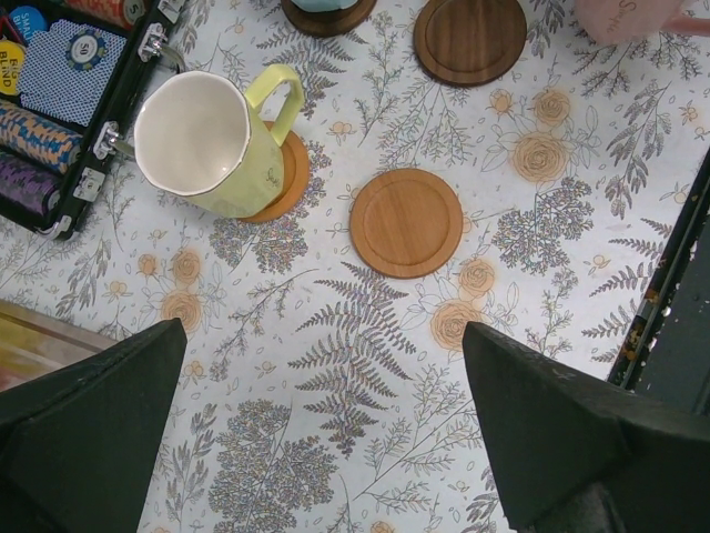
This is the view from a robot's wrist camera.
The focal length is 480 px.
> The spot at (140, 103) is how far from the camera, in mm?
445 mm
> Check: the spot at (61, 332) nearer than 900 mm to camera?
yes
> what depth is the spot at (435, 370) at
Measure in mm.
378 mm
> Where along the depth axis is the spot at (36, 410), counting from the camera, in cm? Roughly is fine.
7 cm
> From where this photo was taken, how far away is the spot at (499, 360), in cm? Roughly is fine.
12 cm
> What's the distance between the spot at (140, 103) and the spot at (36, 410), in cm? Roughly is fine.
44 cm
